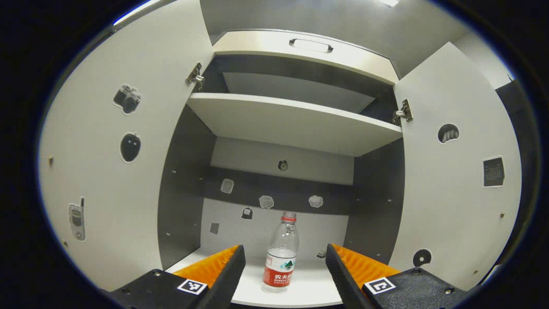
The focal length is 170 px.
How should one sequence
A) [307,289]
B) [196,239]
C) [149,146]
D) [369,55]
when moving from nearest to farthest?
[149,146], [307,289], [369,55], [196,239]

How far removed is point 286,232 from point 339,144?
0.306 meters

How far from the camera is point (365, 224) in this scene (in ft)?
1.250

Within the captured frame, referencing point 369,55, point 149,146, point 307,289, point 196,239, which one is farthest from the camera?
point 196,239

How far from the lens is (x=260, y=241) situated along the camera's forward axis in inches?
18.74

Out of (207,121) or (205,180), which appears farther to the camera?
(205,180)

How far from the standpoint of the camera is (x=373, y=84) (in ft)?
1.144

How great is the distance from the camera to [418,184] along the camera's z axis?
21.8 centimetres

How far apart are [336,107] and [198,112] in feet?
1.400

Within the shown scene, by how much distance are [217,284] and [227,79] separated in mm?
536

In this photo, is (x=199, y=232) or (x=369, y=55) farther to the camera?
(x=199, y=232)

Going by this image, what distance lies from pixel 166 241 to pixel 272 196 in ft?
1.151

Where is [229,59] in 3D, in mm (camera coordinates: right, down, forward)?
(-120, -279, 355)

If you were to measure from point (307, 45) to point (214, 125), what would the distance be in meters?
0.349

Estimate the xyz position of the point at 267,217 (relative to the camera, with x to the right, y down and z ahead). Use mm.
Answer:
(-25, 226, 498)

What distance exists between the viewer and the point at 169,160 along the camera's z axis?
280mm

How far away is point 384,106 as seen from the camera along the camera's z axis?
14.62 inches

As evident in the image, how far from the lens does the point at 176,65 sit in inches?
8.36

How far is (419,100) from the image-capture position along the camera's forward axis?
8.94 inches

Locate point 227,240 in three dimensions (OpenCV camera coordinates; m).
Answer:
(-0.162, 0.319, 0.474)

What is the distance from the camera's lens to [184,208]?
0.360 meters

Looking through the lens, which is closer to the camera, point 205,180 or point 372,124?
point 372,124

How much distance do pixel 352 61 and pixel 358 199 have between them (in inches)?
17.90
